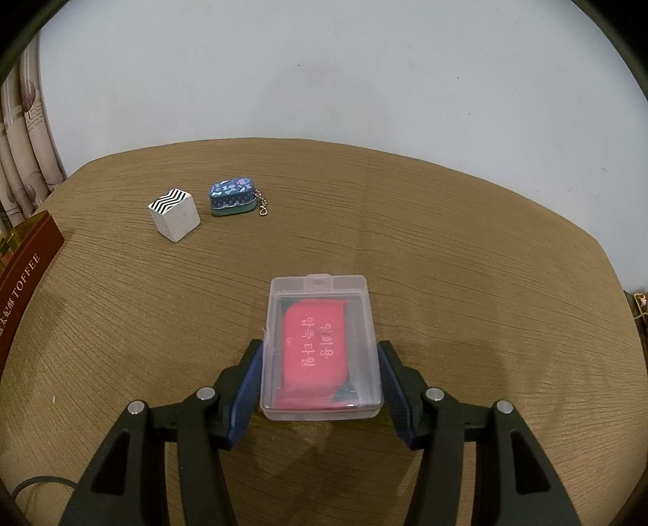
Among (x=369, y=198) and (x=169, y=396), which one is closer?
(x=169, y=396)

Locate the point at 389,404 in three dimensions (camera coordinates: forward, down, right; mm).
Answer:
(85, 48, 27)

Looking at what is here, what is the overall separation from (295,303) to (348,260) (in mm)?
57

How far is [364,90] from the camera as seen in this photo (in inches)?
9.85

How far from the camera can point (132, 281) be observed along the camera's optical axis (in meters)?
0.147

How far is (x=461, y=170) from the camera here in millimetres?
293

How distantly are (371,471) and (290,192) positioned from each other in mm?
216

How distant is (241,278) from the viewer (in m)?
0.150

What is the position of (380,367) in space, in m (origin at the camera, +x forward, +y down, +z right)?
(0.097, 0.036, 0.025)

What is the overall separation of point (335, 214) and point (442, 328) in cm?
12.0

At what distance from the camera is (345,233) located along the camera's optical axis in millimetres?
179

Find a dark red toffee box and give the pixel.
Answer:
(24, 275)

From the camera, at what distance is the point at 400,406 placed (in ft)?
0.244

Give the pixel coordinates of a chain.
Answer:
(263, 203)

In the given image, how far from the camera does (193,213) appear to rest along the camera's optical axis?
0.174m

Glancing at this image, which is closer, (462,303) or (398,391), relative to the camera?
(398,391)

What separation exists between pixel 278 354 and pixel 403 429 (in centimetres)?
6.1

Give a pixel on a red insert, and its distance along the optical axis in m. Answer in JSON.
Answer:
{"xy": [320, 348], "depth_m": 0.105}

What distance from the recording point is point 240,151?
0.285 m

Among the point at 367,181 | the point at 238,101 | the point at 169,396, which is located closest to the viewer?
the point at 169,396

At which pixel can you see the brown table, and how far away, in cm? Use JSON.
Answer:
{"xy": [466, 243], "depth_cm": 17.9}
